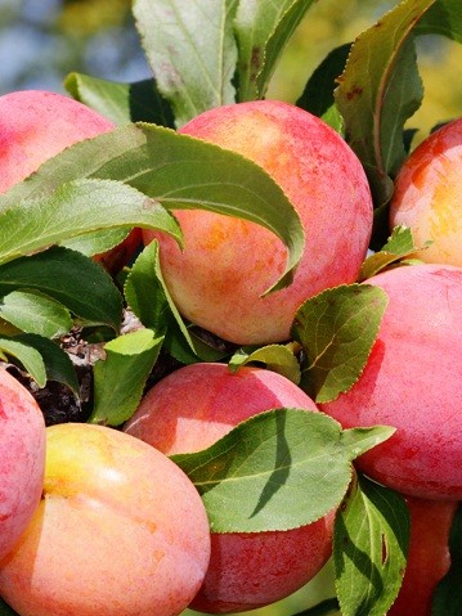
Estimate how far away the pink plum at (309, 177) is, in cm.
49.7
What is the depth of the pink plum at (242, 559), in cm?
49.2
